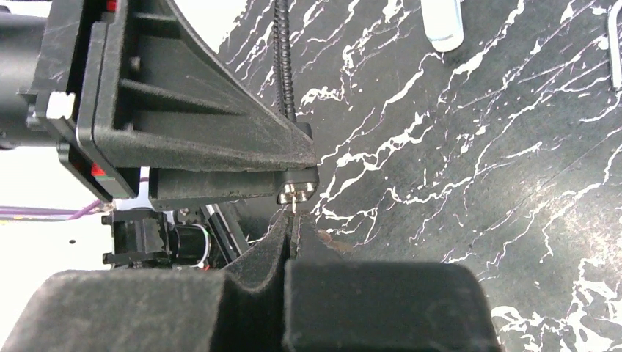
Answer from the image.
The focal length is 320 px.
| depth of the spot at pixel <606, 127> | 245 mm. |
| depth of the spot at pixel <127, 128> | 111 mm. |
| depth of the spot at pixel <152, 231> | 399 mm. |
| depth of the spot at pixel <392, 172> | 341 mm. |
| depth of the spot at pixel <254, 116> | 136 mm. |
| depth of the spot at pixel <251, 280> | 70 mm. |
